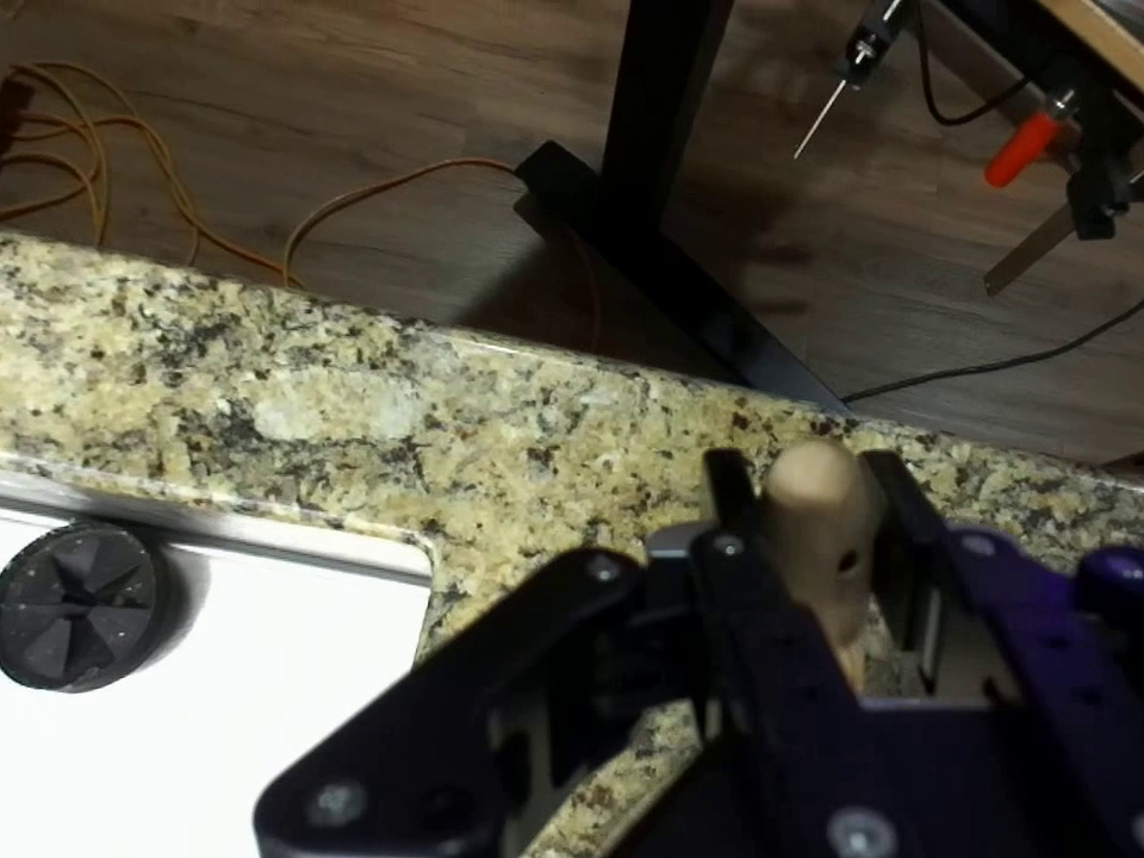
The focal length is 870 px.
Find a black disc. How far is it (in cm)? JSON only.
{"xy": [70, 607], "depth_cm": 44.1}
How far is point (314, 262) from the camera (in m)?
1.234
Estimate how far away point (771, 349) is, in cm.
121.6
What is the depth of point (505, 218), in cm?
129.7
